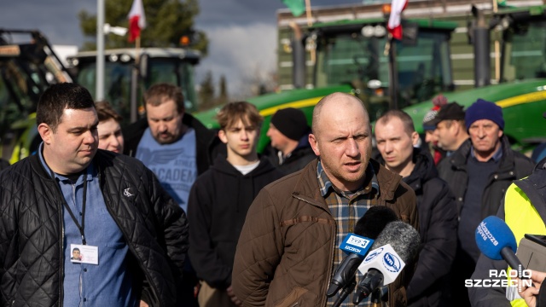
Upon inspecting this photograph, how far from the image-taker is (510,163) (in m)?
6.17

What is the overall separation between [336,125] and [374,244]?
2.10 feet

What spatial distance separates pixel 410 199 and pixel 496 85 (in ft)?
24.4

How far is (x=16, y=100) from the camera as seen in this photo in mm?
17062

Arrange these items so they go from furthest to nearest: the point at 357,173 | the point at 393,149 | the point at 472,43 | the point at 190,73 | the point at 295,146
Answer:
1. the point at 190,73
2. the point at 472,43
3. the point at 295,146
4. the point at 393,149
5. the point at 357,173

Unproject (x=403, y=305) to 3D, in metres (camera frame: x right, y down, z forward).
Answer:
(0.58, 0.68, 3.76)

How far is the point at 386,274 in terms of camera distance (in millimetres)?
3041

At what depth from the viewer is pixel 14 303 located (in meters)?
4.23

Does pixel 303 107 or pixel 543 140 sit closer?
pixel 543 140

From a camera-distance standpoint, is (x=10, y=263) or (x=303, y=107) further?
(x=303, y=107)

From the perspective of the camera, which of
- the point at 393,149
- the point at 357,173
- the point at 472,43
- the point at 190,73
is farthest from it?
the point at 190,73

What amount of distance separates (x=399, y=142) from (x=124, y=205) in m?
2.15

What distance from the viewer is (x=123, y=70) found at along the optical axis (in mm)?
16984

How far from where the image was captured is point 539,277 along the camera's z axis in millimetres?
2951

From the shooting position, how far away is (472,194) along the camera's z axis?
6.35 meters

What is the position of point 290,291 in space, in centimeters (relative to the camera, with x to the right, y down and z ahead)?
(8, 60, 371)

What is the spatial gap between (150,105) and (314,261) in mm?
3062

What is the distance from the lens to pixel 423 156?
586 centimetres

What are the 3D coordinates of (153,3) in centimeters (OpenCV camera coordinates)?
(-446, -557, 3148)

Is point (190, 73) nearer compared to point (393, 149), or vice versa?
point (393, 149)

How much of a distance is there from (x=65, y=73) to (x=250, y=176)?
11.8 meters

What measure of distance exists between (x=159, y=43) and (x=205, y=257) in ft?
87.3

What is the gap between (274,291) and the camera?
3.81 metres
